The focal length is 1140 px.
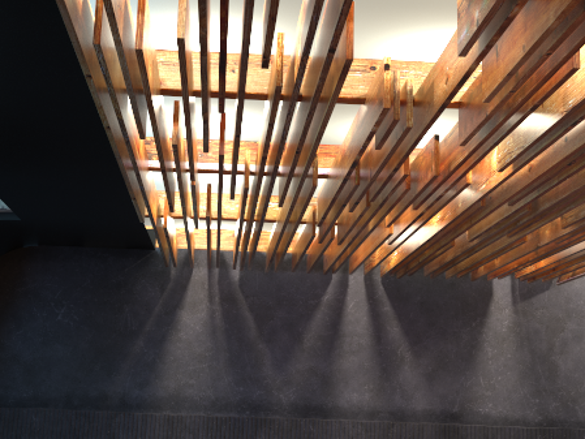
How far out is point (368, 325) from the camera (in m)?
9.71

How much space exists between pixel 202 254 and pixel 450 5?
5019 millimetres

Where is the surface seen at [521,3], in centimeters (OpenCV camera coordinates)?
(65, -61, 320)

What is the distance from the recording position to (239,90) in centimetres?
416

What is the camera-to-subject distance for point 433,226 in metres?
7.38

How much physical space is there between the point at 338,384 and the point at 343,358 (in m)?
0.21

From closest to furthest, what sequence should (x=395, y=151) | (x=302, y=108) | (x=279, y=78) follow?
1. (x=279, y=78)
2. (x=302, y=108)
3. (x=395, y=151)

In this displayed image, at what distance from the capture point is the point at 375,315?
9732mm

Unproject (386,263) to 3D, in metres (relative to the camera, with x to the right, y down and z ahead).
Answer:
(0.76, 0.35, 9.40)

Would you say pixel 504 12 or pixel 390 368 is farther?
pixel 390 368

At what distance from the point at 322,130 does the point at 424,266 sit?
4420mm

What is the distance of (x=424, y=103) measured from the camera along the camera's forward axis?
15.3 feet

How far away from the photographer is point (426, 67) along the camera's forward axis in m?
4.93

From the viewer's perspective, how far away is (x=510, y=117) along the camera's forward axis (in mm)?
4458

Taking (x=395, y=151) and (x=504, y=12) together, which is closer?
(x=504, y=12)

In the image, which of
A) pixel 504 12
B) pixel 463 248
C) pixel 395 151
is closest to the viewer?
pixel 504 12

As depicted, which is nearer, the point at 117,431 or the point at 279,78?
the point at 279,78

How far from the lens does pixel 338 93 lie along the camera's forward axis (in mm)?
4159

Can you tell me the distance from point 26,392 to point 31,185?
3.15 m

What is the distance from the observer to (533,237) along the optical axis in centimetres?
786

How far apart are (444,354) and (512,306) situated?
28.2 inches

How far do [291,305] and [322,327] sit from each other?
1.04 ft

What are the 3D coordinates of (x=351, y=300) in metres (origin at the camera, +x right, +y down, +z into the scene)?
(0.49, 0.67, 9.74)
